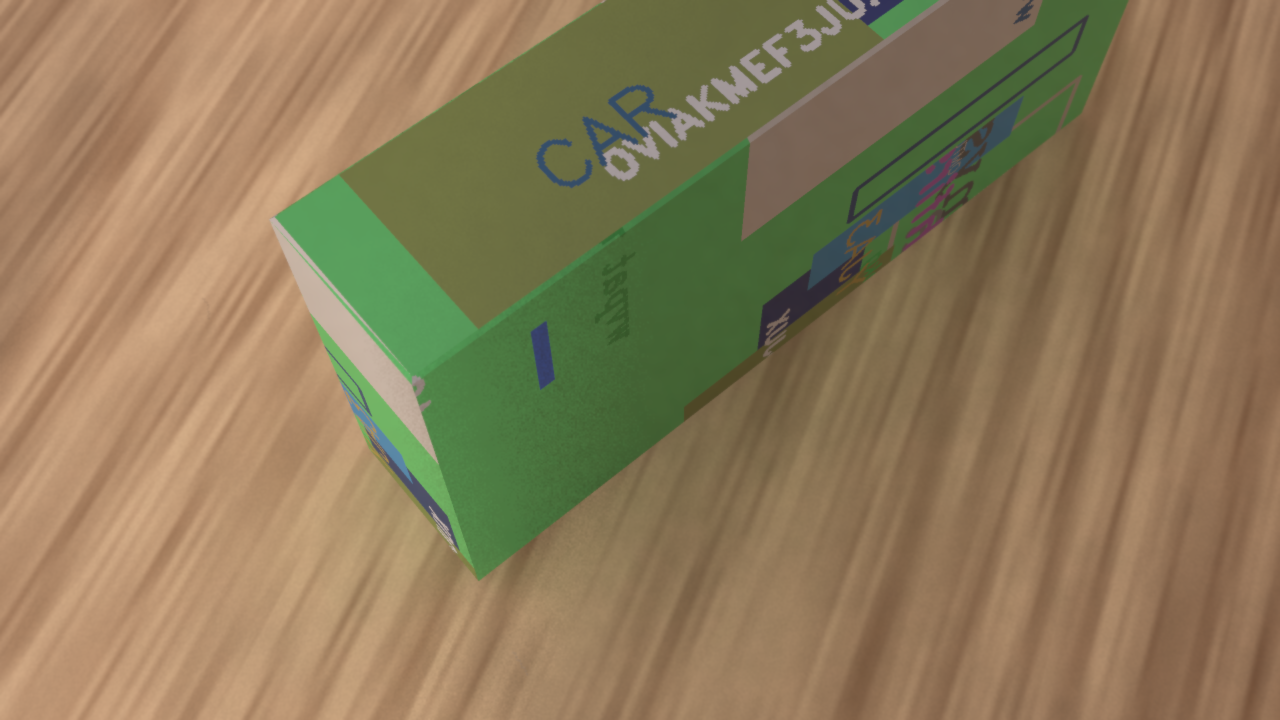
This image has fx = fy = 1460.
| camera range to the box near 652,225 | 24.9 cm. |
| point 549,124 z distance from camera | 25.3 cm. |
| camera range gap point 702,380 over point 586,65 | 6.2 cm. |
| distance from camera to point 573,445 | 29.6 cm. |
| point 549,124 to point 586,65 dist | 1.4 cm. |
